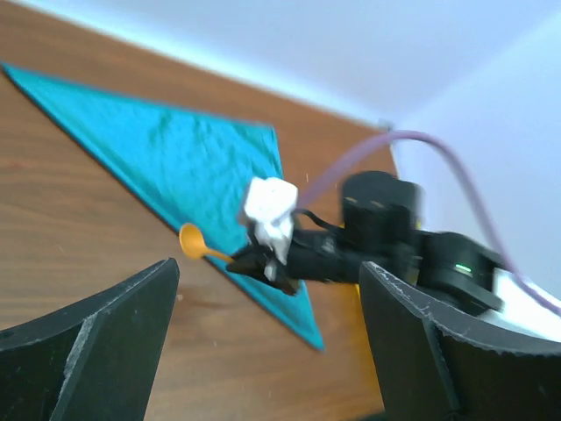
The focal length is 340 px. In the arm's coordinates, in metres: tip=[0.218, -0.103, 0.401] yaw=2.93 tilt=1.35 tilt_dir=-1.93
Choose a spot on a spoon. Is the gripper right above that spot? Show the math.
Spoon: pixel (191, 240)
Where the gripper would land: (115, 347)
Gap right in the image ≈ 0.038 m
Gap up in the image ≈ 0.107 m
Image right, in the arm's axes = (cos(yaw), sin(yaw)) = (cos(2.93), sin(2.93)) = (-0.978, 0.210)
Image up, in the arm's axes = (-sin(yaw), cos(yaw)) = (-0.210, -0.978)
Move = gap right × image right + gap up × image up = 0.038 × (-0.978, 0.210) + 0.107 × (-0.210, -0.978) = (-0.060, -0.097) m
Goal = tip + move = (0.218, -0.103) + (-0.060, -0.097) = (0.158, -0.200) m
Distance to move = √((-0.060)² + (-0.097)²) = 0.114 m
Lined up (within 0.02 m)? 0.114 ≥ 0.02, so no
